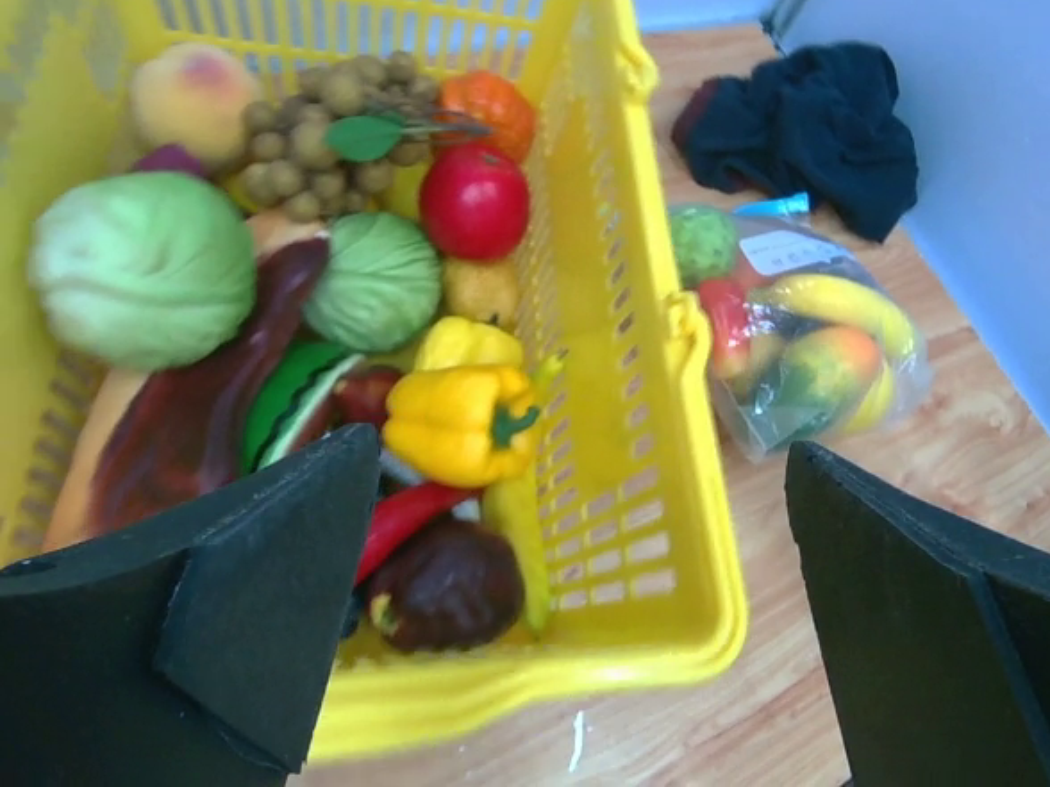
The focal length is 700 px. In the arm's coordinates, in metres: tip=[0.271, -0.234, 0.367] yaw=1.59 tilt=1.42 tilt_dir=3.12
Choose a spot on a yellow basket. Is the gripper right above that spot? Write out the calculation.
Yellow basket: at (518, 2)
Going straight down, the gripper lands at: (449, 636)
Offset right in the picture ≈ -0.012 m, after correcting for the viewing angle (in raw pixels, the point is right of the landing spot)
Offset up in the picture ≈ 0.390 m
Picture right, in the arm's axes = (cos(yaw), sin(yaw)) = (cos(1.59), sin(1.59)) = (-0.019, 1.000)
Picture up, in the arm's axes = (-sin(yaw), cos(yaw)) = (-1.000, -0.019)
Move = offset right × picture right + offset up × picture up = -0.012 × (-0.019, 1.000) + 0.390 × (-1.000, -0.019) = (-0.390, -0.019) m
New position = tip + move = (0.271, -0.234) + (-0.390, -0.019) = (-0.119, -0.253) m
Distance to move = √((-0.390)² + (-0.019)²) = 0.390 m
Lined up (within 0.02 m)? 0.390 ≥ 0.02, so no
